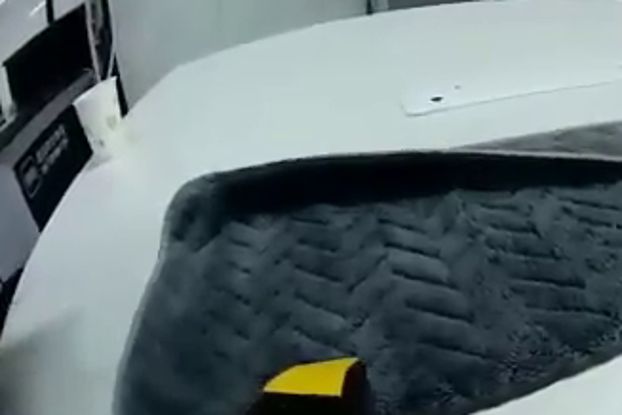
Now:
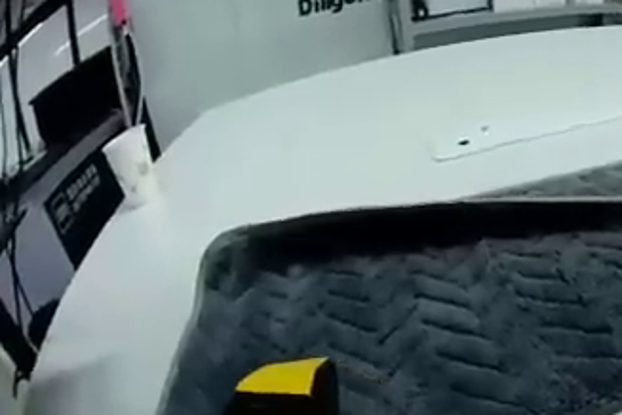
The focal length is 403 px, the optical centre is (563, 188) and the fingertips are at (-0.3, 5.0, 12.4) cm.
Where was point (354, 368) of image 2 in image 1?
[320, 319]
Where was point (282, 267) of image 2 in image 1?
[249, 217]
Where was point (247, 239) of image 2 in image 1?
[216, 186]
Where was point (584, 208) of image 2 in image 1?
[556, 164]
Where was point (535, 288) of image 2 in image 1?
[506, 240]
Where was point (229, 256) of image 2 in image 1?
[195, 204]
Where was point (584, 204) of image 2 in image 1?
[557, 160]
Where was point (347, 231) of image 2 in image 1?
[318, 179]
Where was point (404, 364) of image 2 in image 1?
[371, 315]
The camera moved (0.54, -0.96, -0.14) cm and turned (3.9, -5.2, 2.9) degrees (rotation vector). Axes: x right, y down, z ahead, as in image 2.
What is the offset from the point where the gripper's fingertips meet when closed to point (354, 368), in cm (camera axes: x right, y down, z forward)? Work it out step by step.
Same point in image 1: (320, 319)
Lens distortion: too large to triangulate
Depth ~ 14.3 cm
Right of the camera ~ -8.9 cm
Down from the camera ~ 7.7 cm
From the fingertips = (right, down, depth) - fingertips = (-8.9, 7.7, 14.3) - (-0.3, 5.0, 12.4) = (-8.6, 2.7, 1.9) cm
Between the fingers? no
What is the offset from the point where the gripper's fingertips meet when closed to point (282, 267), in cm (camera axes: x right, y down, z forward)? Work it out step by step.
Same point in image 1: (249, 217)
Lens distortion: too large to triangulate
Depth ~ 18.8 cm
Right of the camera ~ -16.2 cm
Down from the camera ~ 4.6 cm
From the fingertips = (right, down, depth) - fingertips = (-16.2, 4.6, 18.8) - (-0.3, 5.0, 12.4) = (-15.9, -0.4, 6.4) cm
Between the fingers? no
